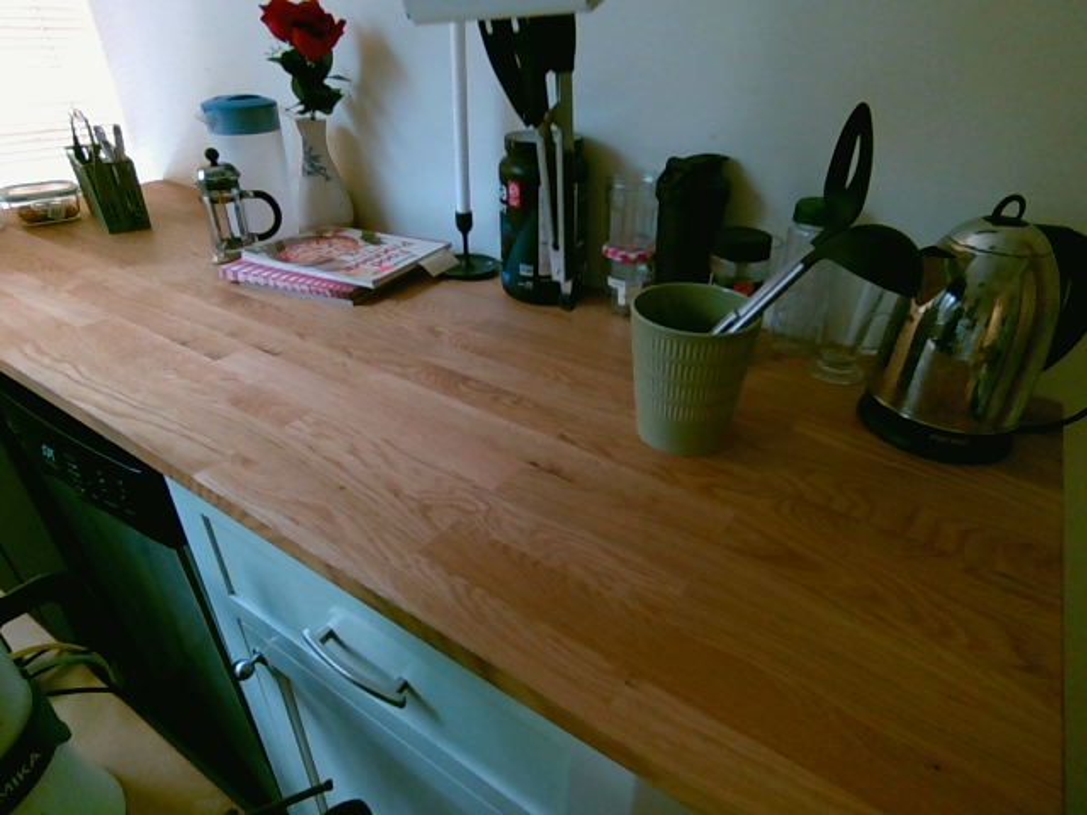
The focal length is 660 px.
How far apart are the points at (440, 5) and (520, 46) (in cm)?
8.0
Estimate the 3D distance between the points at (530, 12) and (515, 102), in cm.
8.8
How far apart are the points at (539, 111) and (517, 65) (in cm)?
4.8
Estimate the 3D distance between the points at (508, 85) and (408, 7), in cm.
11.2
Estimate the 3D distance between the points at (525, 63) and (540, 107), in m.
0.048
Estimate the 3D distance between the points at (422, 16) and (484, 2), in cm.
7.4
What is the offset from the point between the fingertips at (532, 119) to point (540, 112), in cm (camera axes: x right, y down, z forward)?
0.8, -0.4, -0.7
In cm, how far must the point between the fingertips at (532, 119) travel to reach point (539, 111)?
1.3
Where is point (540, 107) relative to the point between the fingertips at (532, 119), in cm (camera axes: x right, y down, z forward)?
0.8, -0.7, -1.0
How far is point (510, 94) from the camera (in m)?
0.620
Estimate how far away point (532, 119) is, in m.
0.628
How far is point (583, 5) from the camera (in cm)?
52.1
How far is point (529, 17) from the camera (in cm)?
56.2
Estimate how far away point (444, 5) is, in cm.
58.2
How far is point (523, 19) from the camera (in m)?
0.561
